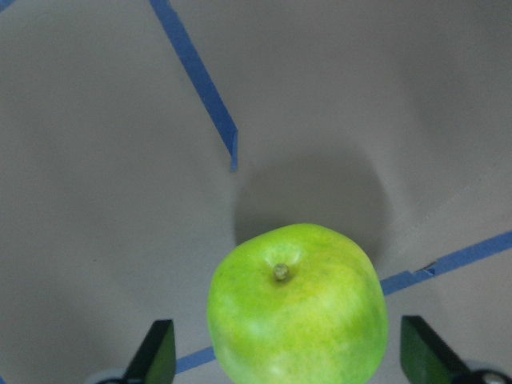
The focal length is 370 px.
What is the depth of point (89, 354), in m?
0.25
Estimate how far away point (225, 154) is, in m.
0.20
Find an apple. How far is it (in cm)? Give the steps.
Pixel: (298, 315)
Opposite edges: (208, 303), (384, 303)
Size in the image = 384 - 208 = 176 px
Actual size ≈ 7.7 cm
Distance from the camera = focal length * actual size / size in the image = 370 * 7.7 / 176 = 16.2 cm
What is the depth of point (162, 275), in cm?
22.7
